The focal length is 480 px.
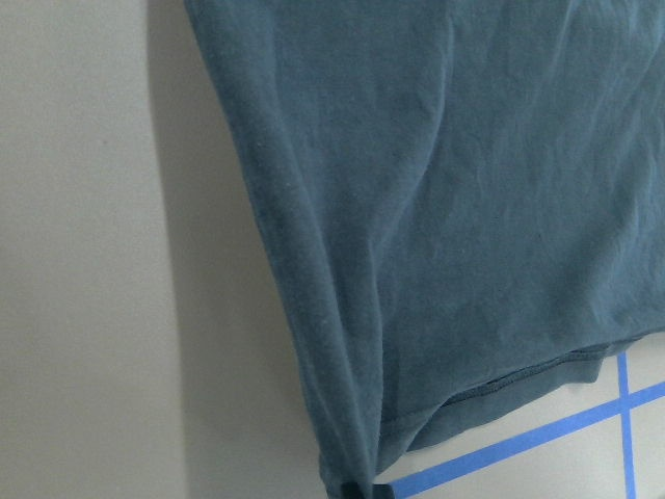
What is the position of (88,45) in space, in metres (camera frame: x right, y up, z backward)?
(-0.086, 0.073, -0.171)

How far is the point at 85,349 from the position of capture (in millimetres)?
168

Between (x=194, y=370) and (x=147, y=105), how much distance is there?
10.1 cm

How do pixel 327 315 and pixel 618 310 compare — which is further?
pixel 618 310

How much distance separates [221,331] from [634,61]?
0.33 metres

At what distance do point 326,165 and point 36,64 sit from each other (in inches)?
4.42

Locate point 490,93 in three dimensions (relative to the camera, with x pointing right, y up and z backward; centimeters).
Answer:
(8.6, 8.7, -26.4)

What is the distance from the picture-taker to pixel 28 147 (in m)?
0.16

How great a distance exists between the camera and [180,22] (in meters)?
0.19

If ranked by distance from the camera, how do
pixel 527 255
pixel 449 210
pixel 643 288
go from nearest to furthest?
pixel 449 210
pixel 527 255
pixel 643 288

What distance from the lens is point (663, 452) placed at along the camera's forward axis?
1.106 feet

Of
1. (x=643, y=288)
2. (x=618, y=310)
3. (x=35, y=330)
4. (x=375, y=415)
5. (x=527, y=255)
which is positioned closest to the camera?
(x=35, y=330)

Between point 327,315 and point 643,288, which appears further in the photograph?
point 643,288

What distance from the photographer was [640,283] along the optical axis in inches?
12.42

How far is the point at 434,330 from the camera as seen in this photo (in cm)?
23.8

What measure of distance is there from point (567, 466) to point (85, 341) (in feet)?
0.90

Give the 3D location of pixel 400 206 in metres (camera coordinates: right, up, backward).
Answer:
(0.032, 0.022, -0.228)

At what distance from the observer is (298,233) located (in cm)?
17.2

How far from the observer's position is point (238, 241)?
0.637 feet

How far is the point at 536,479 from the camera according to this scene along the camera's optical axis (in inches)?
10.82

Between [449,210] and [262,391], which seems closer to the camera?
[262,391]

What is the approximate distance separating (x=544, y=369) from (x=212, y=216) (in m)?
0.21

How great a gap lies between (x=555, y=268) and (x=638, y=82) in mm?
158
